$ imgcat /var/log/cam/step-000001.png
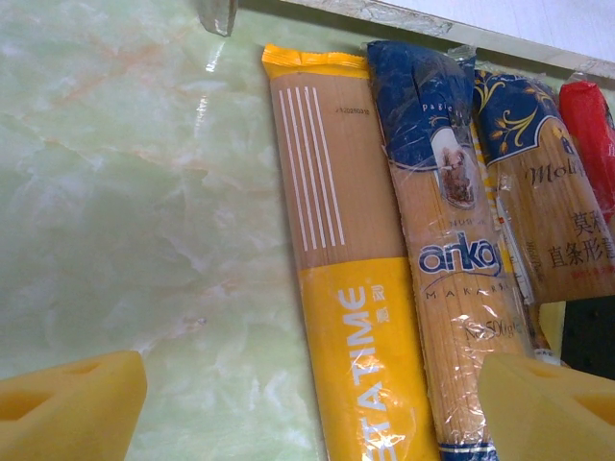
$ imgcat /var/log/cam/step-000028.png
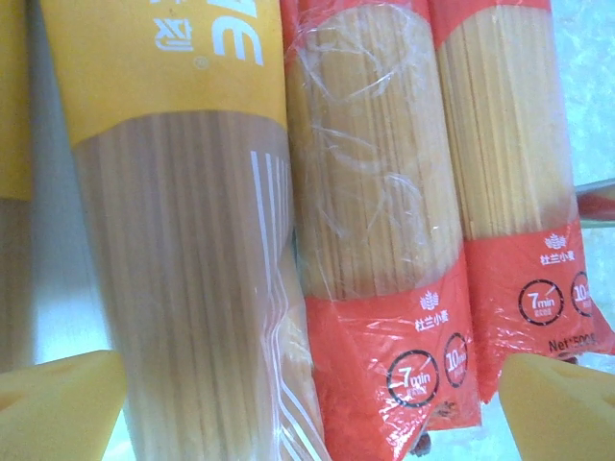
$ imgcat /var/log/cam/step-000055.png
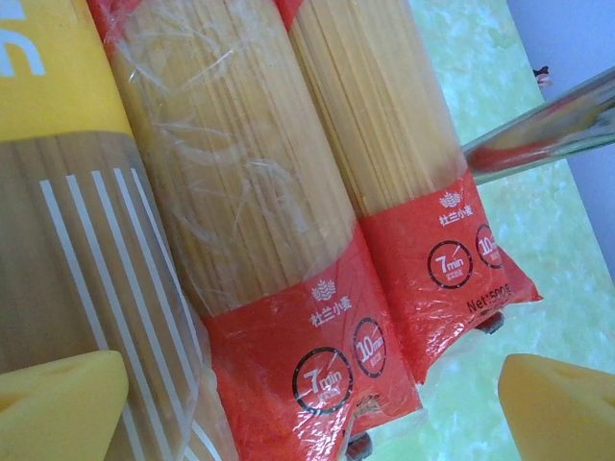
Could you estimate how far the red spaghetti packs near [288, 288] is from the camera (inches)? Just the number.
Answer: 4.8
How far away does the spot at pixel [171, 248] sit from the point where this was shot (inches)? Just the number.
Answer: 4.8
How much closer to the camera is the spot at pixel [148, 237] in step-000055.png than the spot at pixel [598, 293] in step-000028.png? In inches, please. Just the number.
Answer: 10.3
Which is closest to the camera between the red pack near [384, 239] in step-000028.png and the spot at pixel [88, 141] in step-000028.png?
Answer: spot at pixel [88, 141] in step-000028.png
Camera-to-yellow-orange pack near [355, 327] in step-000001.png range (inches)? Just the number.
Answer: 8.5
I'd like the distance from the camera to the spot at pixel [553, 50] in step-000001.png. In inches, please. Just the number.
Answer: 11.4
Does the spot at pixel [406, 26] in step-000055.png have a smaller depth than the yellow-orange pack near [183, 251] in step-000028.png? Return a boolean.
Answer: false
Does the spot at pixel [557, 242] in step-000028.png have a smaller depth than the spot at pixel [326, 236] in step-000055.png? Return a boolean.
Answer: false
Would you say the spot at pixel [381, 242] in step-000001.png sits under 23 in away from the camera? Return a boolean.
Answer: true
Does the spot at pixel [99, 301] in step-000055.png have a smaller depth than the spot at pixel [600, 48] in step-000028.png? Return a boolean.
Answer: true
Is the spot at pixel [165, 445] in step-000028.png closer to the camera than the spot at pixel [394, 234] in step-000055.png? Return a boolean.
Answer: true
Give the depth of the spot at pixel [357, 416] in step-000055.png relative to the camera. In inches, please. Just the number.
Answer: 5.3
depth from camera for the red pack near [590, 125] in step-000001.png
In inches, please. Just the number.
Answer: 12.5
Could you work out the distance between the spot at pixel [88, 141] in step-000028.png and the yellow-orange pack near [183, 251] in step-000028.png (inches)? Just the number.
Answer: 1.5
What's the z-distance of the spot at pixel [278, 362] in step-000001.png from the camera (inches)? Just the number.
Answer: 8.8
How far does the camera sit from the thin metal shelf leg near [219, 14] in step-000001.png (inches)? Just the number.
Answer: 9.8
